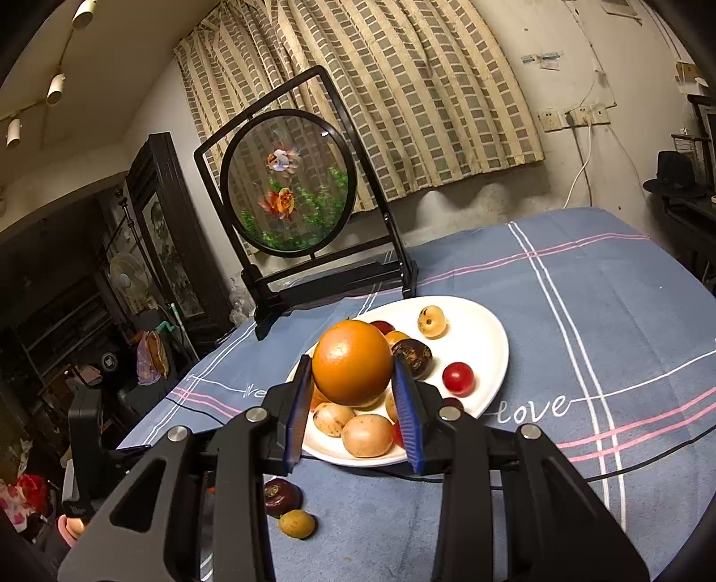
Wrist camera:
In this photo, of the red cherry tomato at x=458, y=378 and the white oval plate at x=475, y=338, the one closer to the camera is the red cherry tomato.
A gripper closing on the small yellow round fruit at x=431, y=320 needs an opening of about 3.7 cm.
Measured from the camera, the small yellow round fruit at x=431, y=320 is 32.3 cm away.
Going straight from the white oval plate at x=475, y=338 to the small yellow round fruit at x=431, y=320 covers 6.0 cm.
